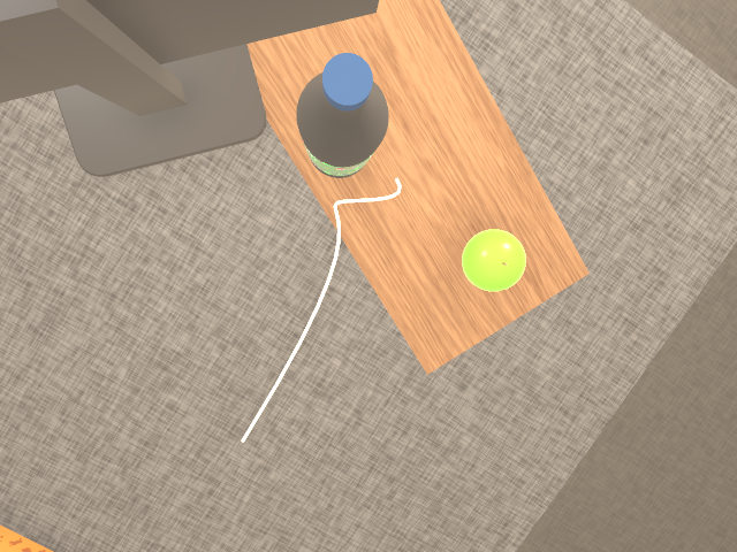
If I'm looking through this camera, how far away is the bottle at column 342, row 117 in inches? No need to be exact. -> 13 in
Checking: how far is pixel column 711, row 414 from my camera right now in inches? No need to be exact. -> 55 in
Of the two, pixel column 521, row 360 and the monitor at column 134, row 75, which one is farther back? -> pixel column 521, row 360
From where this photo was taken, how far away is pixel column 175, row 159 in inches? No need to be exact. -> 23 in
